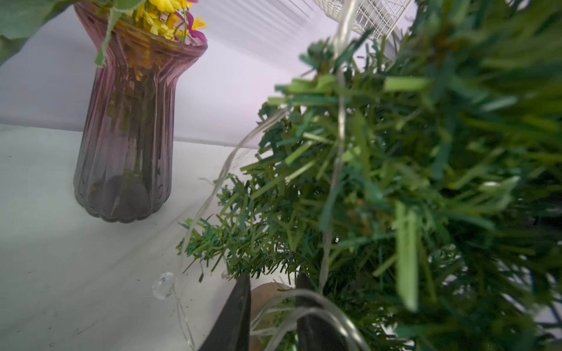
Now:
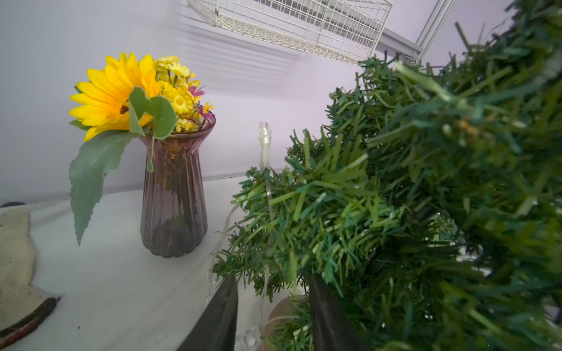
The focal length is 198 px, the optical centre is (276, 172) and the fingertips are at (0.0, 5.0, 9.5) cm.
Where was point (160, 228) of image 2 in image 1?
[104, 184]
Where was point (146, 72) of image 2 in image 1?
out of view
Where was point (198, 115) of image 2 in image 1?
[184, 33]
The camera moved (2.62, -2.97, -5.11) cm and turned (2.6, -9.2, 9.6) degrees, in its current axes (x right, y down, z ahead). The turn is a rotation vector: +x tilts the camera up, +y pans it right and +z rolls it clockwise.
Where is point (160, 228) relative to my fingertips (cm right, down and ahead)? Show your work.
Match in image 1: (104, 184)
Lens distortion: small, but non-square pixels can throw off triangulation
Depth ≈ 29.0 cm
Right of the camera ≈ -17.0 cm
Down from the camera ≈ 7.8 cm
Offset = (right, down, depth) - fingertips = (-17.0, 7.8, 29.0) - (0.0, 5.0, 9.5) = (-17.0, 2.8, 19.5) cm
Is that point where the fingertips would close? no
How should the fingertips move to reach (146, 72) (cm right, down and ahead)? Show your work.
Match in image 1: out of view, so can't triangulate
Depth ≈ 17.1 cm
Right of the camera ≈ -11.3 cm
Down from the camera ≈ -8.1 cm
Offset = (right, down, depth) - fingertips = (-11.3, -8.1, 17.1) - (0.0, 5.0, 9.5) = (-11.3, -13.1, 7.6) cm
Is that point where the fingertips would close? no
